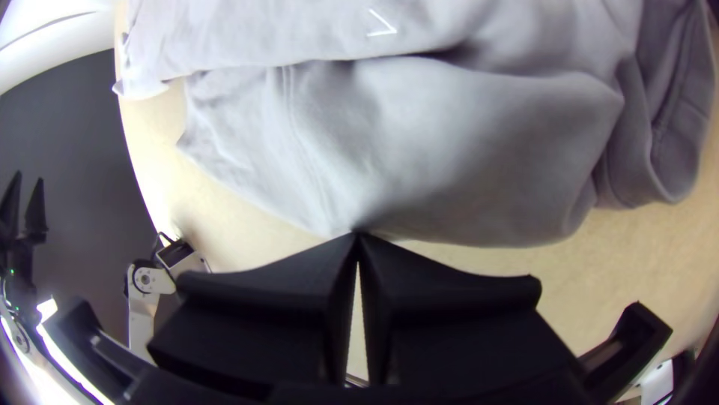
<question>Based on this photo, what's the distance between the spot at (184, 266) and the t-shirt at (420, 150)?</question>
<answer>Roughly 37.9 centimetres.</answer>
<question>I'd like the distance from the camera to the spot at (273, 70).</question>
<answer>Roughly 11.1 centimetres.</answer>
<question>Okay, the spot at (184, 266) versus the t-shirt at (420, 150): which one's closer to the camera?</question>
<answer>The t-shirt at (420, 150).</answer>
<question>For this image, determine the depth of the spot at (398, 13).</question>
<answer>Roughly 6.5 centimetres.</answer>
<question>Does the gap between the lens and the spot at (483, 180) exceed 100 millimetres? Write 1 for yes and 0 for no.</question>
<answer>0</answer>
